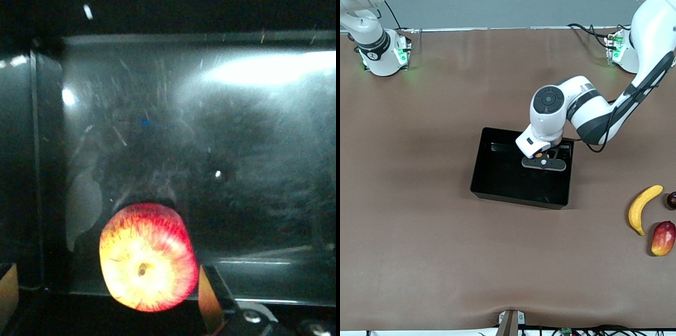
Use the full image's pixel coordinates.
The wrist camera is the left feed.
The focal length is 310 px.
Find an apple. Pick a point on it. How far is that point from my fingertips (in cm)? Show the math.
Where the fingertips would meet: pixel (108, 281), depth: about 16.4 cm
Apple: pixel (148, 258), depth: about 19.8 cm
Forward = object depth - fingertip depth = 19.8 - 16.4 = 3.4 cm
Right of the fingertips: about 2.4 cm
Down from the fingertips: about -0.2 cm
Total distance = sqrt(forward^2 + right^2 + down^2) = sqrt(3.4^2 + 2.4^2 + (-0.2)^2) = 4.2 cm
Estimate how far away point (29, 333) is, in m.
0.230
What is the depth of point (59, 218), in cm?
27.1
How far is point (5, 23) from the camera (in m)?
0.201
